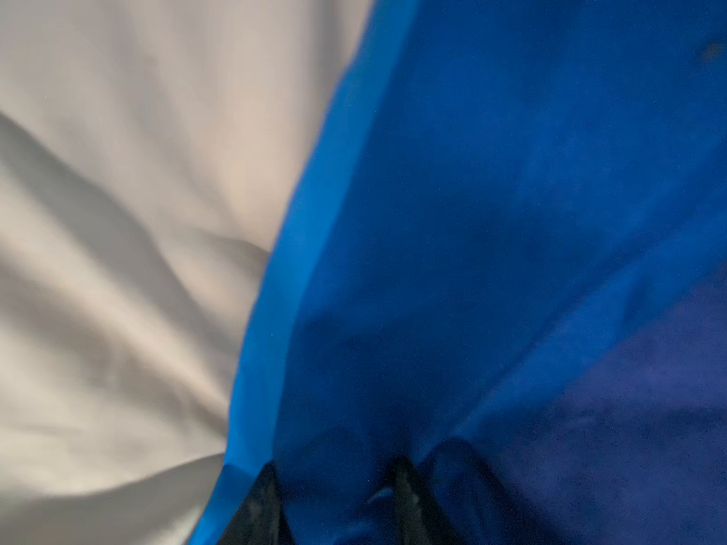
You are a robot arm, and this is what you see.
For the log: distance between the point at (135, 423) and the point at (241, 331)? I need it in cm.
The direct distance between the point at (135, 423) and the point at (241, 331) works out to 4.8 cm.
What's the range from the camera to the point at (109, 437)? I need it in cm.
The camera depth at the point at (109, 437) is 9.6 cm.
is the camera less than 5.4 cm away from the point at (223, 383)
No.
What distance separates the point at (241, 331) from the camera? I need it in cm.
From the viewpoint of this photo, the point at (241, 331) is 10.5 cm away.
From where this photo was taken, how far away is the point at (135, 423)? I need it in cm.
The camera is separated from the point at (135, 423) by 9.8 cm.
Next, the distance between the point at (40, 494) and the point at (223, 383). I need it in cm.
The actual distance between the point at (40, 494) and the point at (223, 383) is close to 7.4 cm.
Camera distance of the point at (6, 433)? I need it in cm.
From where the picture was taken, the point at (6, 433) is about 9.0 cm away.
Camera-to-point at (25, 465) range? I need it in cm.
The camera sees the point at (25, 465) at a depth of 9.1 cm.
